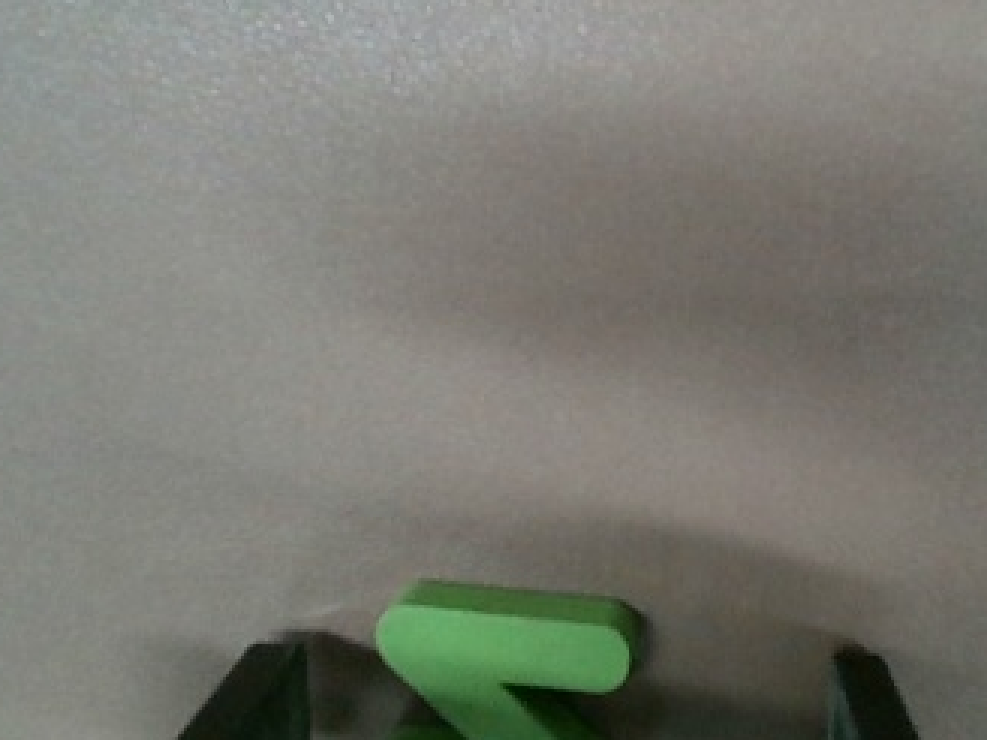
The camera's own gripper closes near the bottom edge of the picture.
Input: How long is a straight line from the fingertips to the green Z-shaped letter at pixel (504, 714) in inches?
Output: 0.8 inches
